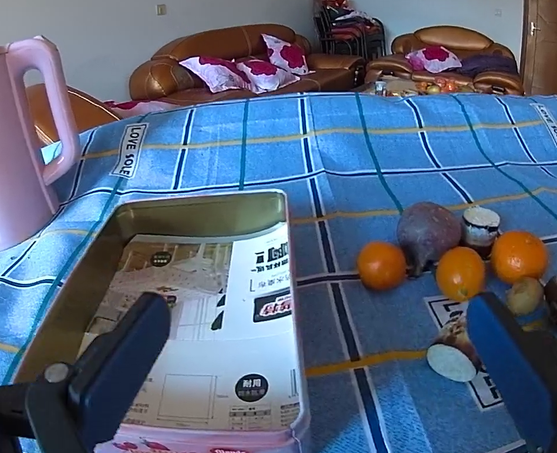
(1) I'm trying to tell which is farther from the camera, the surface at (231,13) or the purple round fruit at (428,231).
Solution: surface at (231,13)
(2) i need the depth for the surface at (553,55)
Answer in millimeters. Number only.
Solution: 2822
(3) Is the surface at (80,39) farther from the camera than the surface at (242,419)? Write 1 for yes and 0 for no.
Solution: 1
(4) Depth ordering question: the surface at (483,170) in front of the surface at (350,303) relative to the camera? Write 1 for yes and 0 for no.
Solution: 0
